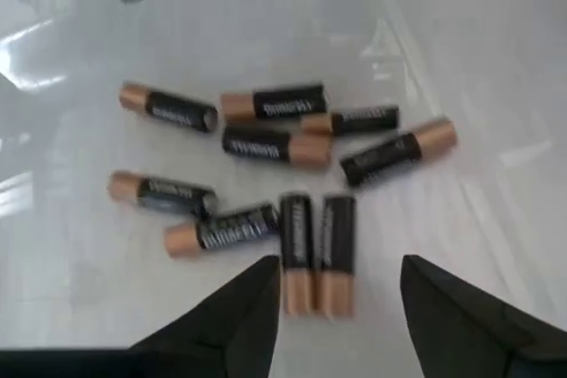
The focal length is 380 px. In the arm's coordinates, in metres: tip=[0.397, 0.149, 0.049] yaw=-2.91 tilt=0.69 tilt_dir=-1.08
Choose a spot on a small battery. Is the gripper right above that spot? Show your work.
Small battery: at (164, 195)
Spot straight below the gripper: (357, 281)
Gap right in the picture: about -0.082 m
Gap up in the picture: about 0.038 m
Picture right, in the arm's axes = (cos(yaw), sin(yaw)) = (cos(-2.91), sin(-2.91)) = (-0.973, -0.230)
Picture up, in the arm's axes = (-sin(yaw), cos(yaw)) = (0.230, -0.973)
Move = gap right * picture right + gap up * picture up = -0.082 * (-0.973, -0.230) + 0.038 * (0.230, -0.973) = (0.089, -0.018) m
Goal = tip + move = (0.397, 0.149) + (0.089, -0.018) = (0.486, 0.131) m
Length of the move = sqrt(0.089^2 + (-0.018)^2) = 0.091 m
Lined up (within 0.02 m)? 0.091 >= 0.02, so no
